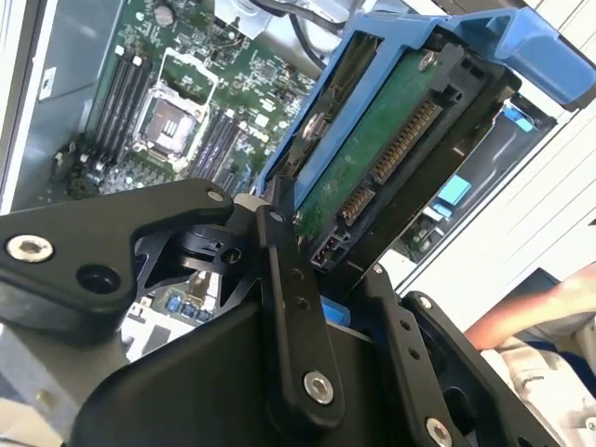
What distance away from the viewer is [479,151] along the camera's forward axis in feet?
1.272

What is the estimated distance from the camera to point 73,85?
388 mm

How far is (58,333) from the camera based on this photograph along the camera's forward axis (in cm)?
6.2

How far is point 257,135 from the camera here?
1.581 feet

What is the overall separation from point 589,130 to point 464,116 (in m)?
0.552

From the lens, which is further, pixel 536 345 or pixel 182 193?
pixel 536 345

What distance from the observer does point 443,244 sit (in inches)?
15.10

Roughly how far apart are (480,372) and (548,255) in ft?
2.163

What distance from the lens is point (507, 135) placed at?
36.2 cm

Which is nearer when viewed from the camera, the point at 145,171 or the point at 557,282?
the point at 145,171

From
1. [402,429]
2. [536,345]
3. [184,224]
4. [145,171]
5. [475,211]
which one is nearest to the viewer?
[402,429]

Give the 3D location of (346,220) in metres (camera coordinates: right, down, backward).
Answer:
(0.015, 0.000, -0.113)

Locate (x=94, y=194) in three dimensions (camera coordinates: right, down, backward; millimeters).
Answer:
(-289, -40, -526)

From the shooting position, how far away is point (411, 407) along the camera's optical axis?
0.240 feet

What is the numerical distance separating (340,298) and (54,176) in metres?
0.467

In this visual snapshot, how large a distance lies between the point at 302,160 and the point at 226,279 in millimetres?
68

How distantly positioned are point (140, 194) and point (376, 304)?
0.070 meters

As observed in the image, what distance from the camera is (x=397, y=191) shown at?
4.07 inches

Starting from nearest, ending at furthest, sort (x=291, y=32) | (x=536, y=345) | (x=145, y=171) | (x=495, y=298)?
1. (x=291, y=32)
2. (x=145, y=171)
3. (x=495, y=298)
4. (x=536, y=345)

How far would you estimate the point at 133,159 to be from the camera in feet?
1.639

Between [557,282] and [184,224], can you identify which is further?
[557,282]

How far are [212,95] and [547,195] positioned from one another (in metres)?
0.509

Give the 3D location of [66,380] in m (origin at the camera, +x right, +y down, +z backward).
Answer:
(-0.037, 0.025, -0.058)
